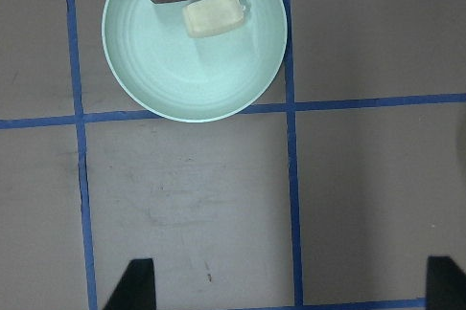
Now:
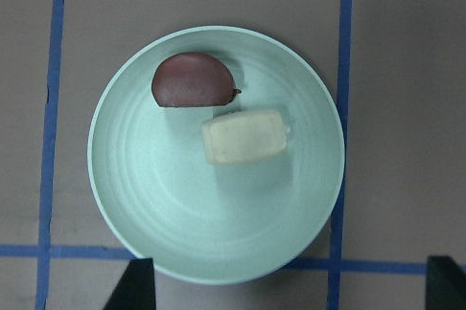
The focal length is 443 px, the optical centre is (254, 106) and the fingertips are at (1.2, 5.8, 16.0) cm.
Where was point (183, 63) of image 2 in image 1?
out of view
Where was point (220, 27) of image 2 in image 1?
out of view
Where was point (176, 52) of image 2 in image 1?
out of view
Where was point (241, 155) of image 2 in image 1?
[211, 26]
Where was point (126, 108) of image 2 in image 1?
[126, 7]
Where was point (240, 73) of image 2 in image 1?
out of view
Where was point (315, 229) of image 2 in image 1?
[271, 76]
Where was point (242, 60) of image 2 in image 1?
out of view
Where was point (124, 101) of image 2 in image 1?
[124, 2]
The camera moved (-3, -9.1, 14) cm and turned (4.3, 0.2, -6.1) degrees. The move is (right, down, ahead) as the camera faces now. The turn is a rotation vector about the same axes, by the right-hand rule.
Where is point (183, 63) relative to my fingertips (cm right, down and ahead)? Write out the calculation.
Match in image 1: out of view, so can't triangulate
Depth by eye ≈ 33.6 cm
Right of the camera = (x − centre x) × depth / focal length = (183 − 254) × 33.6 / 443 = -5.4 cm
Down from the camera = (y − centre y) × depth / focal length = (63 − 106) × 33.6 / 443 = -3.3 cm
Offset = (right, down, depth) − fingertips = (-5.4, -3.3, 33.6) − (1.2, 5.8, 16.0) = (-6.6, -9.1, 17.6) cm
Would the fingertips close on that exact spot? no
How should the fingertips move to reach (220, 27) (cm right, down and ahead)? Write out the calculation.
Match in image 1: out of view, so can't triangulate
Depth by eye ≈ 34.8 cm
Right of the camera = (x − centre x) × depth / focal length = (220 − 254) × 34.8 / 443 = -2.7 cm
Down from the camera = (y − centre y) × depth / focal length = (27 − 106) × 34.8 / 443 = -6.2 cm
Offset = (right, down, depth) − fingertips = (-2.7, -6.2, 34.8) − (1.2, 5.8, 16.0) = (-3.9, -12.0, 18.8) cm
Would the fingertips close on that exact spot? no
